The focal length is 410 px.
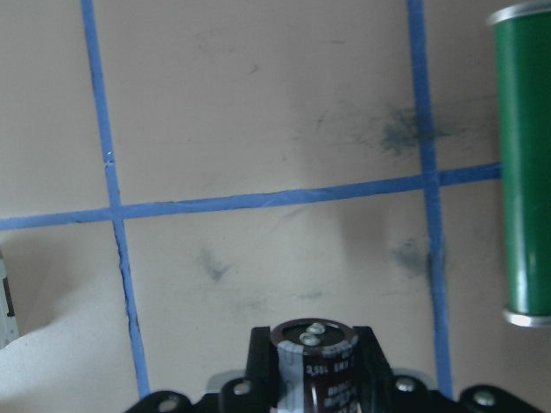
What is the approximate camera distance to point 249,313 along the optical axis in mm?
316

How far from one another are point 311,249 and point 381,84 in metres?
0.127

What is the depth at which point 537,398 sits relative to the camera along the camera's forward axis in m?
0.278

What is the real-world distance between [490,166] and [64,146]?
12.70 inches

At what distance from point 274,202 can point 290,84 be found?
0.086 metres

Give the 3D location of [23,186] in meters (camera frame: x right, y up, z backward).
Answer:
(-0.215, 0.017, -0.347)

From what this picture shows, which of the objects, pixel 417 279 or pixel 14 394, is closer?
pixel 417 279

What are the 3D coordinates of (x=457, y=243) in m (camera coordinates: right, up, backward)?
(0.125, -0.026, -0.276)

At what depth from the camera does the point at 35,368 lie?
0.367m

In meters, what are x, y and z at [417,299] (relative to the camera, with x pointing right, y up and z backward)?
(0.101, -0.066, -0.287)

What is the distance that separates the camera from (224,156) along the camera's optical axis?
1.003 feet

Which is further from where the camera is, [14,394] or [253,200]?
[14,394]

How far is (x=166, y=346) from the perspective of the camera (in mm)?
335

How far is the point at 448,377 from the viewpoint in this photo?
0.289 metres

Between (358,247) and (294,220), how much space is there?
0.164 feet

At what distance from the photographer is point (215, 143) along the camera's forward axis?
1.004ft

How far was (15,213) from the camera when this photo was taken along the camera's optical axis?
1.153 feet

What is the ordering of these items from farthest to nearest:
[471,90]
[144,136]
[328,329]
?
[144,136] → [471,90] → [328,329]

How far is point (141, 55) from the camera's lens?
31.0 cm

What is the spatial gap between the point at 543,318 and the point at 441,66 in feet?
0.537

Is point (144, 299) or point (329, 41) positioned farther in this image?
point (144, 299)

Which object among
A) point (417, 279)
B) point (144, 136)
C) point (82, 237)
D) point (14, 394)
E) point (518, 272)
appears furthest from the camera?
point (14, 394)

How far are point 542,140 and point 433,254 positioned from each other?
0.108 metres
